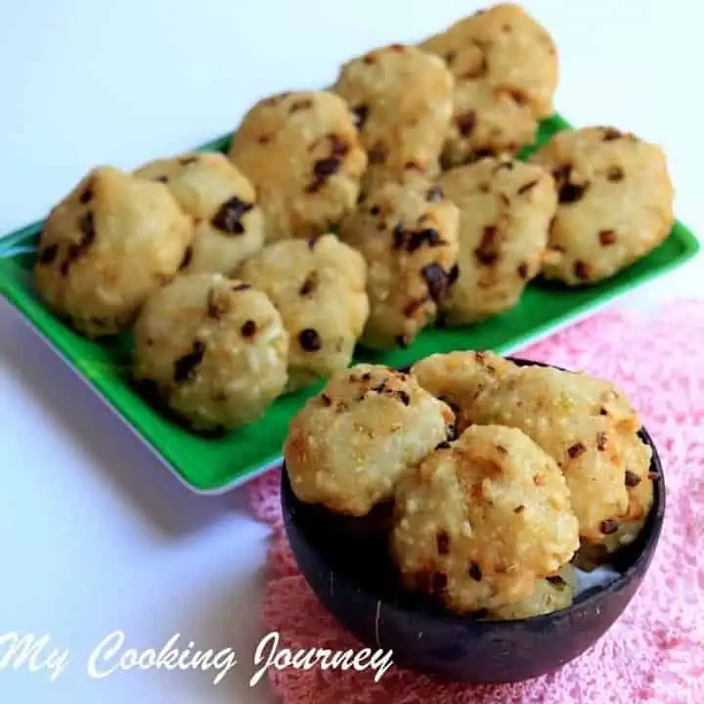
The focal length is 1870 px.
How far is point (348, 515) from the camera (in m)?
0.565
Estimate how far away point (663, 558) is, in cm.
63.4
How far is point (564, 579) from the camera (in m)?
0.555
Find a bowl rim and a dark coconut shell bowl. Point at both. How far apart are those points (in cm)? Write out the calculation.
Bowl rim: pixel (539, 619), depth ≈ 54.0 cm
Dark coconut shell bowl: pixel (434, 627), depth ≈ 54.2 cm
Gap in the image plane ≈ 3.0 cm
Depth gap = 54.2 − 54.0 = 0.2 cm
Straight-line distance = √(gap in the image plane² + depth gap²) = √(3.0² + 0.2²) = 3.0 cm
